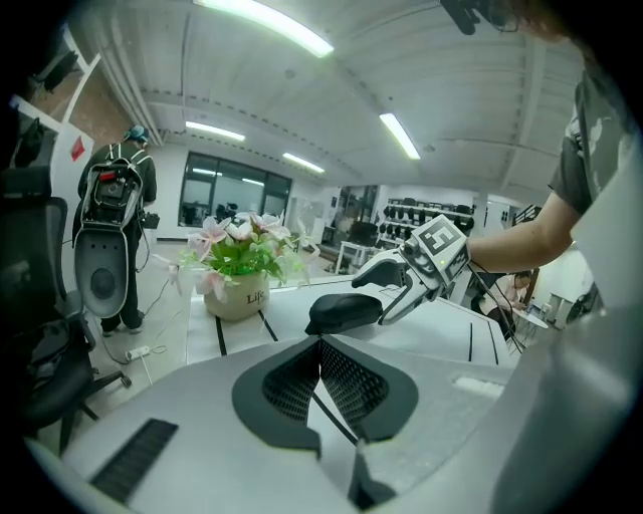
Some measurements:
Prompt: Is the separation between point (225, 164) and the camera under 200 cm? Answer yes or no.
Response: no

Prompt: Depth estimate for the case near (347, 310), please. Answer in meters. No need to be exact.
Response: 0.24 m

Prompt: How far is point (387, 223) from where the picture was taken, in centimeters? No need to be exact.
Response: 337 cm

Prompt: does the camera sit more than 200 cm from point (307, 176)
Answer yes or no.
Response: yes

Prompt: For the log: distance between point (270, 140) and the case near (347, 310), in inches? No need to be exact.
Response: 166 in

